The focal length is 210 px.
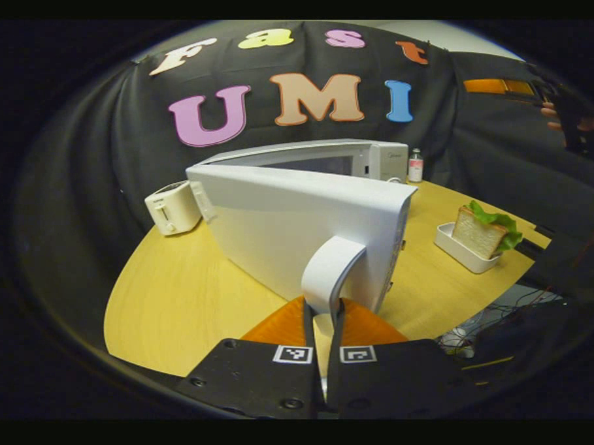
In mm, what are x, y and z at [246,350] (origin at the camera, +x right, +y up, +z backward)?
(-24, -61, -72)

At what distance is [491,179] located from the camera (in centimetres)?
73.1

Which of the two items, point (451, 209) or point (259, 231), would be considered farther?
point (451, 209)

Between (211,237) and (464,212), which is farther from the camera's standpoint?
(211,237)

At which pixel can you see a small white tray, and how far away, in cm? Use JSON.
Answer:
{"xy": [461, 252], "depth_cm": 30.8}

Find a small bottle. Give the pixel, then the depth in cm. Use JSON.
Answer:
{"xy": [415, 166], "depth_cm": 76.6}

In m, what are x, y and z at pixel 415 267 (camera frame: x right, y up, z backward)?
(0.217, -0.095, -0.332)

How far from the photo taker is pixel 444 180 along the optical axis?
0.85m

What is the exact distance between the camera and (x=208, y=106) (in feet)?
1.97

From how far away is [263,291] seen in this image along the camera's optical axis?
0.34 metres

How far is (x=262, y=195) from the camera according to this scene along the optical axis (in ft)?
0.54

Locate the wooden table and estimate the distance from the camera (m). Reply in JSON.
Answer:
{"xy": [183, 291], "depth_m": 0.345}

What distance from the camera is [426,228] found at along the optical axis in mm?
450

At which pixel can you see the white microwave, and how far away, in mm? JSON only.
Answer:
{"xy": [360, 156], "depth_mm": 406}

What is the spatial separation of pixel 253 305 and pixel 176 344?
157 mm

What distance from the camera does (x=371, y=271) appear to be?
121 mm

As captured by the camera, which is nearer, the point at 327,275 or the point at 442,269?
the point at 327,275

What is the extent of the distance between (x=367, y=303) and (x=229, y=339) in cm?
10.4

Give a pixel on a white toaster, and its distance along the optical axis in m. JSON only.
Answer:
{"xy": [171, 208], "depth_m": 0.541}

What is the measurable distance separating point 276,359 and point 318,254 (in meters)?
0.07

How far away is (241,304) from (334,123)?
2.500 ft

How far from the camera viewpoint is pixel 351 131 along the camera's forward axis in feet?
2.45
